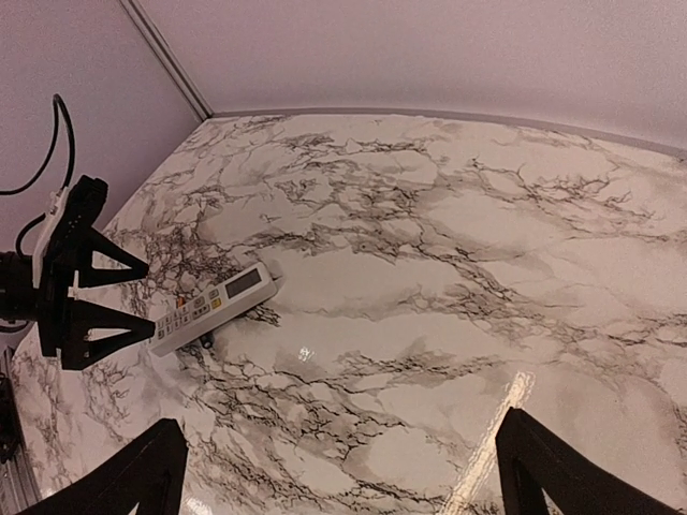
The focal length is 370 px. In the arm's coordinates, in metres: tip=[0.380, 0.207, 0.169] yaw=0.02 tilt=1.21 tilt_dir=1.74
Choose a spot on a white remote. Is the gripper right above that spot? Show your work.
White remote: at (251, 287)
Where the gripper would land: (428, 483)
Gap right in the image ~ -0.143 m
Gap up in the image ~ 0.187 m
Image right, in the arm's axes = (cos(yaw), sin(yaw)) = (cos(0.02), sin(0.02)) = (1.000, 0.020)
Image up, in the arm's axes = (-sin(yaw), cos(yaw)) = (-0.020, 1.000)
Move = gap right * image right + gap up * image up = -0.143 * (1.000, 0.020) + 0.187 * (-0.020, 1.000) = (-0.147, 0.184) m
New position = tip + move = (0.380, 0.207) + (-0.147, 0.184) = (0.233, 0.391) m
Distance to move = sqrt((-0.147)**2 + 0.184**2) = 0.236 m
Lined up (within 0.02 m)? 0.236 >= 0.02, so no
